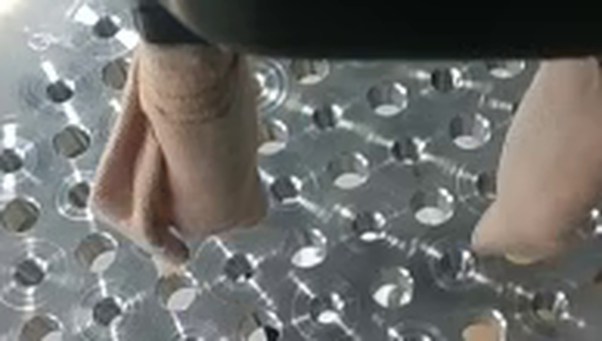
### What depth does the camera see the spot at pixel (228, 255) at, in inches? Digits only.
7.9

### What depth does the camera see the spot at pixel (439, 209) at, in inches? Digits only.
7.9

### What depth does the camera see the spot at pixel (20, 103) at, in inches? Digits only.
8.8

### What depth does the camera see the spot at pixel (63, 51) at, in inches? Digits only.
9.0

